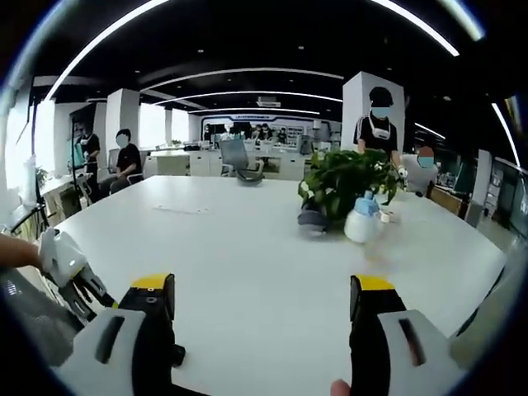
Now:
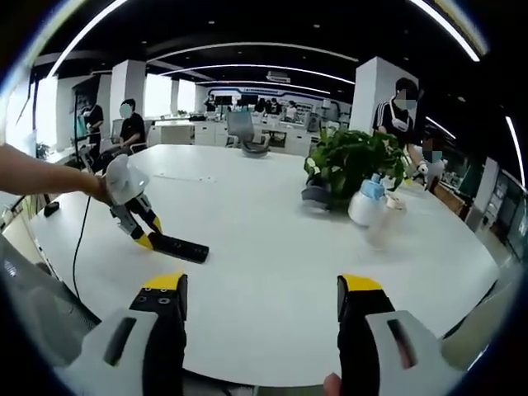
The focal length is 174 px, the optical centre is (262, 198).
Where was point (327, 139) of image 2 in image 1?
[318, 162]
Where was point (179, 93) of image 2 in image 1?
[172, 123]
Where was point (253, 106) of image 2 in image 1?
[245, 133]
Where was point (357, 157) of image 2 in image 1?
[349, 177]
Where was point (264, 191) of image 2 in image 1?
[260, 219]
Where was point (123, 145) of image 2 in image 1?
[120, 175]
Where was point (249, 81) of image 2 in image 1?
[240, 108]
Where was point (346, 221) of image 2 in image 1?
[342, 240]
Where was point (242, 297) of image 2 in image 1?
[244, 322]
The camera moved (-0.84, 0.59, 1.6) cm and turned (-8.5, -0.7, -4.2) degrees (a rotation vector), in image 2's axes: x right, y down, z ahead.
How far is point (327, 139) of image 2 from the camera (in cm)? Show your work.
Match in image 1: (318, 162)
Lens distortion: too large to triangulate
Depth ≈ 59.1 cm
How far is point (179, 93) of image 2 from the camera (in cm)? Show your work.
Match in image 1: (172, 123)
Lens distortion: too large to triangulate
Depth ≈ 479.1 cm
